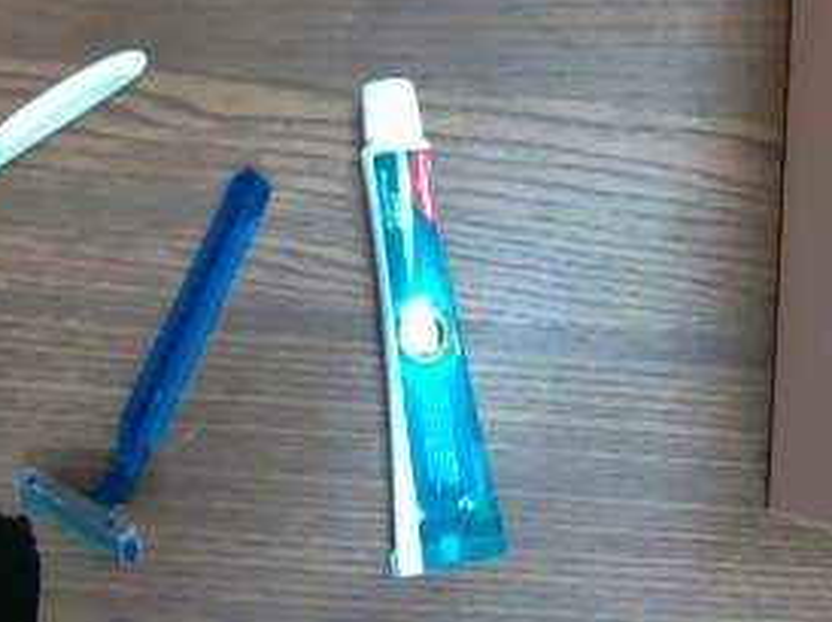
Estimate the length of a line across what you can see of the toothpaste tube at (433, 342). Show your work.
Physical size ≈ 14.0 cm
Endpoints: (415, 93), (450, 568)
Size in the image = √((450 - 415)² + (568 - 93)²) = 476 px
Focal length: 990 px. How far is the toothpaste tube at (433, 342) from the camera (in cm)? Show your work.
Depth = focal length · physical size / size in the image = 990 · 14.0 / 476 = 29.1 cm
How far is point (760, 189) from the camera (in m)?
0.327
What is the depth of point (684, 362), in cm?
31.3
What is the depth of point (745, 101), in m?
0.332
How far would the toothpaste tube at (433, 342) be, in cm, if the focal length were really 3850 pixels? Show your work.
Depth = focal length · physical size / size in the image = 3850 · 14.0 / 476 = 113.2 cm
